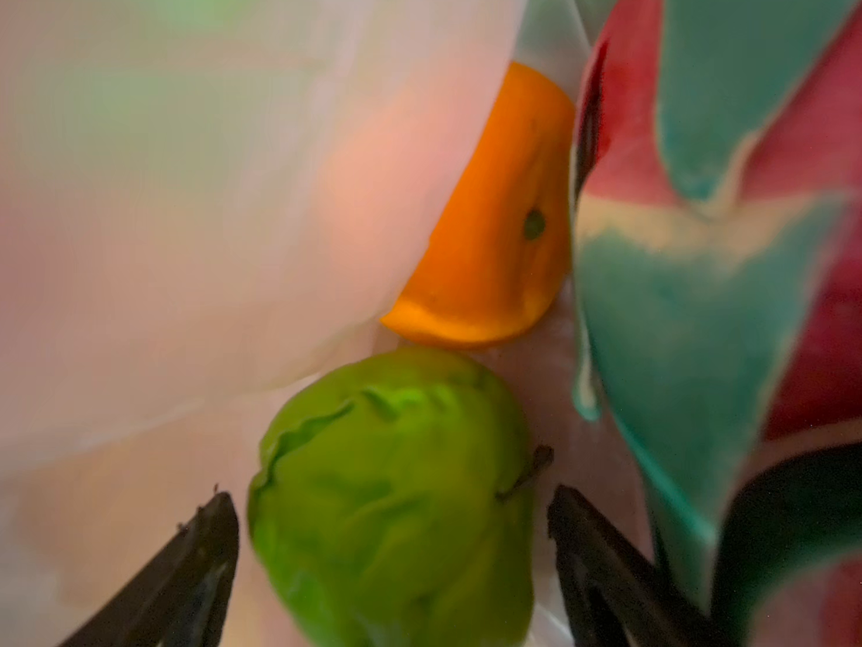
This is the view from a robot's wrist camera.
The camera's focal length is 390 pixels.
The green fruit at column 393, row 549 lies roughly 0.8in from the fingertips.
